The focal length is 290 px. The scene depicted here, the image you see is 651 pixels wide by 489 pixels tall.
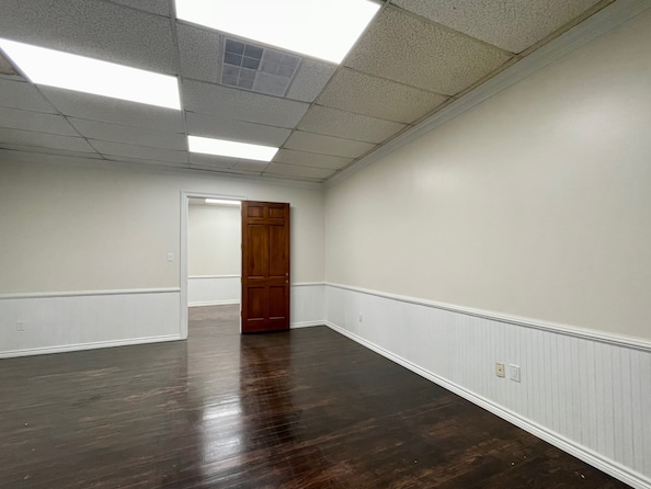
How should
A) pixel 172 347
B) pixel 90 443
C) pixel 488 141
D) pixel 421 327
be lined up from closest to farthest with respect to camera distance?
pixel 90 443 < pixel 488 141 < pixel 421 327 < pixel 172 347

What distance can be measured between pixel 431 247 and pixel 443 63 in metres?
1.65

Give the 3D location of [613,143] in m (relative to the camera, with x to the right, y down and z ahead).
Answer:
(1.69, -0.59, 1.73)

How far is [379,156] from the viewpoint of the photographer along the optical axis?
12.8ft

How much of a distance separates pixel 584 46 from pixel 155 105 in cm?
330

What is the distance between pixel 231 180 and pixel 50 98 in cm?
259

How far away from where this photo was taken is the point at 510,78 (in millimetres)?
2264

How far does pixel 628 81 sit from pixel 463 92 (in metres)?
1.08

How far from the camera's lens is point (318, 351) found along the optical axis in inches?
153

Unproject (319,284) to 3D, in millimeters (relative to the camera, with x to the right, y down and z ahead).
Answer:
(-120, 774, 5502)

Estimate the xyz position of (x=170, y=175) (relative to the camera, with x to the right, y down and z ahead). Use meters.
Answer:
(-2.48, -1.09, 4.60)

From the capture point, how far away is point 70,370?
10.7 feet

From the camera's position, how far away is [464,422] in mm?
2226

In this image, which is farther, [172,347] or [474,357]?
[172,347]

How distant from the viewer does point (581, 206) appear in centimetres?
186

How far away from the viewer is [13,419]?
7.43ft

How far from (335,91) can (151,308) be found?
4.05 meters

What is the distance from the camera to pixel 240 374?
3150 mm

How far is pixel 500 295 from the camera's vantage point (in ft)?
7.74

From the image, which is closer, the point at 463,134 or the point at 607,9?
the point at 607,9

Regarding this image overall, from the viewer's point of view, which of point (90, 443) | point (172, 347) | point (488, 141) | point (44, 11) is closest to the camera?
point (44, 11)

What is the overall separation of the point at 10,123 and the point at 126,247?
6.15ft

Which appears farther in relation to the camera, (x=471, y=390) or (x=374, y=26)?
(x=471, y=390)
